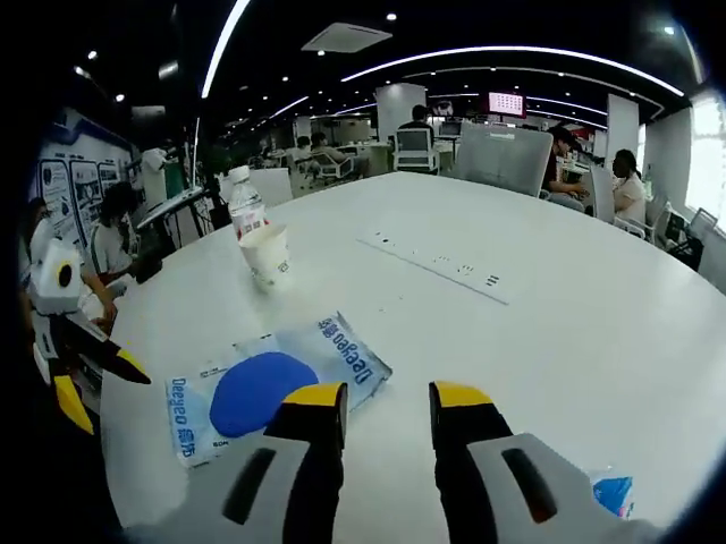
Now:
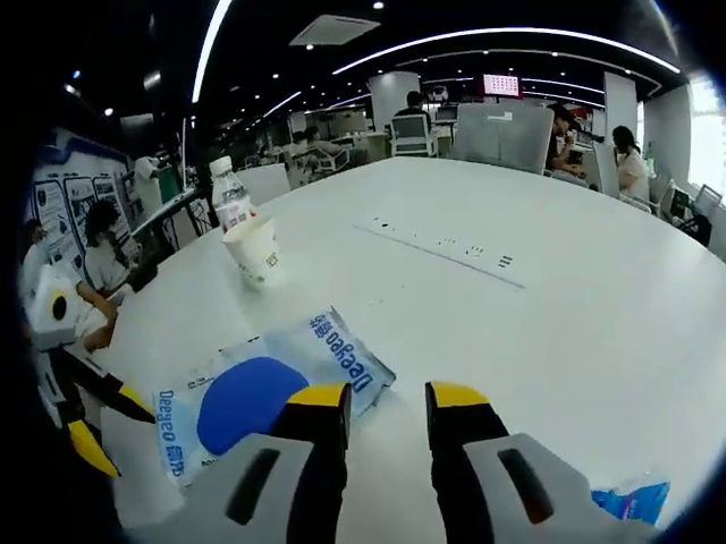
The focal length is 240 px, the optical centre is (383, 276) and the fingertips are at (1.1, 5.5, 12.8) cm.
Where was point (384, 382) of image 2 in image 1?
[383, 376]
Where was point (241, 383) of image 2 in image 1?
[254, 374]
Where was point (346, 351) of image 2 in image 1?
[351, 350]
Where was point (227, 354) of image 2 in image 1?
[241, 348]
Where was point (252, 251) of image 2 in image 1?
[266, 257]
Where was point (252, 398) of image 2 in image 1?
[265, 387]
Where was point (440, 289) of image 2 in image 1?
[433, 302]
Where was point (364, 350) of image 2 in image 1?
[366, 350]
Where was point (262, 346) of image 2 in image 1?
[274, 342]
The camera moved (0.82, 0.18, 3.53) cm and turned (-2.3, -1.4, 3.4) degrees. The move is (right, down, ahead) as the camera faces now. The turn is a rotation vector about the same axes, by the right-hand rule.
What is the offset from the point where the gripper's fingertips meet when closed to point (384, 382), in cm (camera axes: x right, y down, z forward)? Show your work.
Same point in image 1: (383, 376)
Lens distortion: small
Corrected for the turn = (383, 376) rotated by (2.3, 1.4, -3.4) degrees = (394, 365)
Shift in y = 365 - 382 = -17 px
Pixels from centre = 365 - 276 = 89 px
Depth = (focal length · move down - pixels from centre · move ahead) / shift = (240 · 0.18 - 89 · 3.53) / (-17) = (43.2 - 314.17) / (-17) = -270.97 / (-17) = 15.9 cm
Right of the camera ≈ 0.1 cm
Down from the camera ≈ 7.5 cm
From the fingertips = (right, down, depth) - fingertips = (0.1, 7.5, 15.9) - (1.1, 5.5, 12.8) = (-1.0, 2.0, 3.1) cm
Between the fingers? no
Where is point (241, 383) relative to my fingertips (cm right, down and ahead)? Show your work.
Same point in image 1: (254, 374)
Lens distortion: too large to triangulate
Depth ≈ 16.3 cm
Right of the camera ≈ -12.1 cm
Down from the camera ≈ 9.1 cm
From the fingertips = (right, down, depth) - fingertips = (-12.1, 9.1, 16.3) - (1.1, 5.5, 12.8) = (-13.2, 3.6, 3.5) cm
Between the fingers? no
